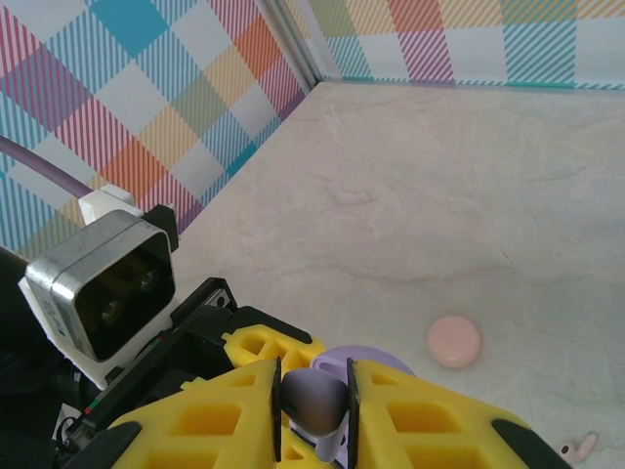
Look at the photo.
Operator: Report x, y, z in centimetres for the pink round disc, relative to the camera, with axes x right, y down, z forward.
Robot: (13.7, 9.9, 35.9)
